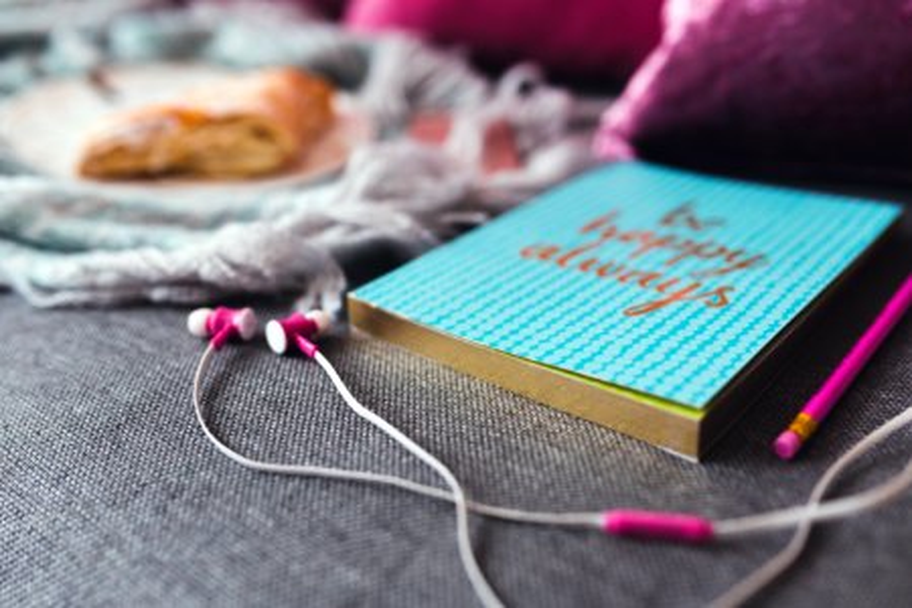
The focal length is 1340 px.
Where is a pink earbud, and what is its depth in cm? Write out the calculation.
Position in the image: (221, 325)
Edge pixels: (187, 325), (256, 325)
Size in pixels = 256 - 187 = 69 px
True size ≈ 2.5 cm
Depth = focal length · true size / size in pixels = 1340 · 2.5 / 69 = 48.6 cm
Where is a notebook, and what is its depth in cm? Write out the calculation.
Position in the image: (633, 296)
Edge pixels: (357, 325), (896, 223)
Size in pixels = √((896 - 357)² + (325 - 223)²) = 549 px
True size ≈ 19.6 cm
Depth = focal length · true size / size in pixels = 1340 · 19.6 / 549 = 47.8 cm
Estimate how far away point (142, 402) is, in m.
0.454
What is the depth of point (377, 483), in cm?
41.0
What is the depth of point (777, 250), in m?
0.504
